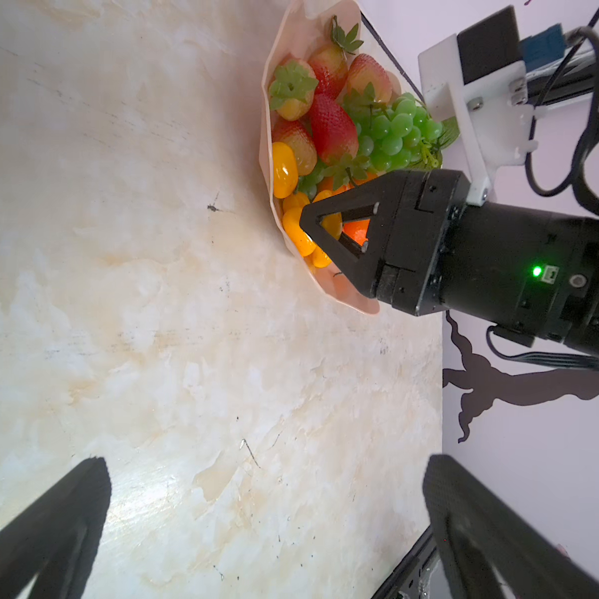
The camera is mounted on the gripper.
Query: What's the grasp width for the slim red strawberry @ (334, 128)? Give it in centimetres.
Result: 3.3
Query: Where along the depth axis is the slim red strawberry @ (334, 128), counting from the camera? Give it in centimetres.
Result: 27.4
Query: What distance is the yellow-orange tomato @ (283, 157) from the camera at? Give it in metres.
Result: 0.252
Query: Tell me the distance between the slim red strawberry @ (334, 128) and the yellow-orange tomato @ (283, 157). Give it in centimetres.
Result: 5.7
